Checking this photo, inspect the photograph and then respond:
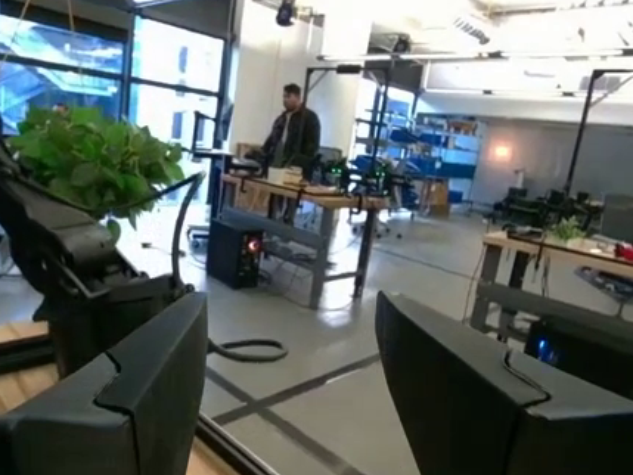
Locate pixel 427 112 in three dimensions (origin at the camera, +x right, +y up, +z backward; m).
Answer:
(1.199, 1.381, -5.507)

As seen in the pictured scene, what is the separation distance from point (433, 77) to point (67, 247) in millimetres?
5579

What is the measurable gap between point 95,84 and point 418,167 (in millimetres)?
3543

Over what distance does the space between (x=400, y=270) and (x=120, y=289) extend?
4588mm

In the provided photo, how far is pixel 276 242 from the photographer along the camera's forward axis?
4059 mm

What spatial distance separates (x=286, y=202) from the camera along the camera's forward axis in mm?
3888

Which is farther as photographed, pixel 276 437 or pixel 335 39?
pixel 335 39

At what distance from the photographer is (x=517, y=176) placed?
5.291 metres

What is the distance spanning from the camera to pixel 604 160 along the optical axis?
5043 mm

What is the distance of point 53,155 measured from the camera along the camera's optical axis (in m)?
0.552

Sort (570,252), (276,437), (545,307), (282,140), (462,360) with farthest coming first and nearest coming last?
(282,140) > (545,307) > (570,252) > (276,437) > (462,360)

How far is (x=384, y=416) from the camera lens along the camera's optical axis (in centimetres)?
243.8

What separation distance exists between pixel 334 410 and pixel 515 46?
4.409 metres

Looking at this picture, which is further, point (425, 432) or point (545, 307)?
point (545, 307)

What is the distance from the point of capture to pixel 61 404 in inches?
2.24

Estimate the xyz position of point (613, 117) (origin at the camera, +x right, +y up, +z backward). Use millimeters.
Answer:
(2826, 1160, -4994)

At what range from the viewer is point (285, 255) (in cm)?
385.4

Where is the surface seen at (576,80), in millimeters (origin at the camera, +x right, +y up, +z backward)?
(2532, 1551, -5065)

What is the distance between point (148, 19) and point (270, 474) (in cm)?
529.6

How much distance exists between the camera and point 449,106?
545.3cm

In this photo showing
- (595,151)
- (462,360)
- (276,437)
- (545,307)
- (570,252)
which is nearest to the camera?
(462,360)

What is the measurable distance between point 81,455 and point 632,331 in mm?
3045

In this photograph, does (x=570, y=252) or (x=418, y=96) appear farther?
(x=418, y=96)
